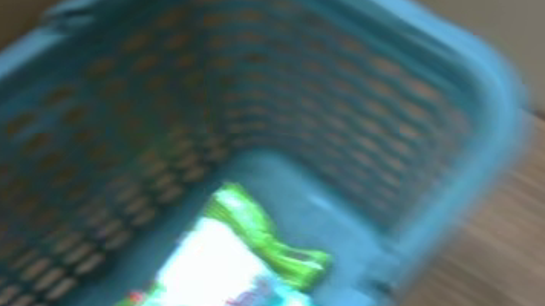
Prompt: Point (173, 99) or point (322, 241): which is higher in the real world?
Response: Point (173, 99) is higher.

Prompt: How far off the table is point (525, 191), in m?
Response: It's 0.00 metres up.

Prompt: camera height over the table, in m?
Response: It's 0.52 metres up.

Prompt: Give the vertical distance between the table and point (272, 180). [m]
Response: It's 0.04 metres up.

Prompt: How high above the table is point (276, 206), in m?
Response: Its height is 0.04 metres.

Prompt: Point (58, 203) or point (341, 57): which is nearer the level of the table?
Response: It's point (58, 203).

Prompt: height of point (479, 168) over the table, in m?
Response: It's 0.29 metres up.

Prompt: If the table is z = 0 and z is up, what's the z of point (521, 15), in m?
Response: It's 0.12 metres up.

